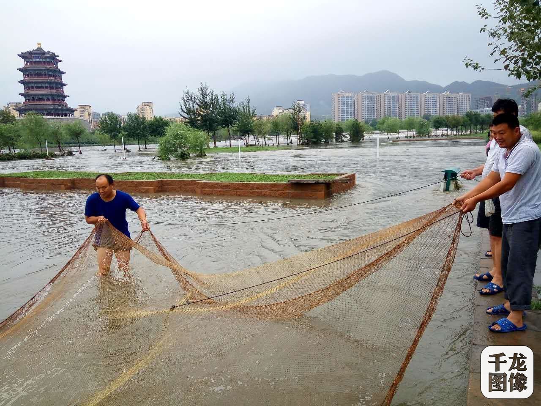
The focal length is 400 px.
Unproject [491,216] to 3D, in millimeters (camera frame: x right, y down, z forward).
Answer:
(2210, 137, 3979)

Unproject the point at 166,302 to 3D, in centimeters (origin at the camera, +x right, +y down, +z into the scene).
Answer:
(-116, 110, 441)

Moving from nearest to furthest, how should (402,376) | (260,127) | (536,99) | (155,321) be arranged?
(402,376) → (155,321) → (536,99) → (260,127)

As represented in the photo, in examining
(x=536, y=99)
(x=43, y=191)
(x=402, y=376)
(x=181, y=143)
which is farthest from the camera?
(x=181, y=143)

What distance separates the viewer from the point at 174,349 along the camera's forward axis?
3.41 meters

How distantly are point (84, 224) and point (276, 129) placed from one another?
6435 cm

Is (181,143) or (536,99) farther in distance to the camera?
(181,143)

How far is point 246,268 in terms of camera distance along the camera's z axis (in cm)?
570

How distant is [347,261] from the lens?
3.53 m

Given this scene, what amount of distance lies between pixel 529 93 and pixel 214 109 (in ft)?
168

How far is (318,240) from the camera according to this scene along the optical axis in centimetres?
692

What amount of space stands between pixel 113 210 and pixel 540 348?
4227 millimetres

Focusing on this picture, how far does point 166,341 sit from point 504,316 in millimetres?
2903

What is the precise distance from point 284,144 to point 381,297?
3032 inches

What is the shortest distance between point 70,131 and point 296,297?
70.9 metres

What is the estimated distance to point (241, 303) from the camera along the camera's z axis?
3635 mm

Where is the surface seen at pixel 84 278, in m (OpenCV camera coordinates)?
(-2.00, 0.81, 4.28)

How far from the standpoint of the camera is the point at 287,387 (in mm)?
2861

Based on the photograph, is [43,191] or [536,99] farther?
[536,99]

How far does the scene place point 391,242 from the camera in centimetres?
338

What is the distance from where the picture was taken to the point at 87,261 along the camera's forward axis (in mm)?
4367

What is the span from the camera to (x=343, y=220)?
27.8ft

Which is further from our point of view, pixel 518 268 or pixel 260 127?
pixel 260 127
